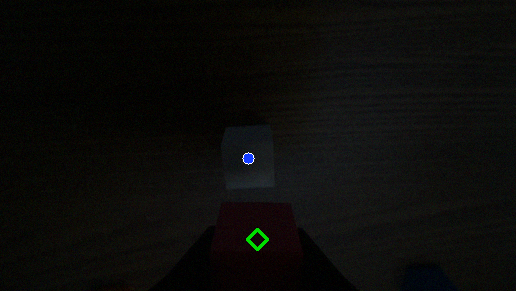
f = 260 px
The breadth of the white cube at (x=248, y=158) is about 26 millimetres.
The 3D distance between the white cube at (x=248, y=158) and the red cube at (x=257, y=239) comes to 57 millimetres.
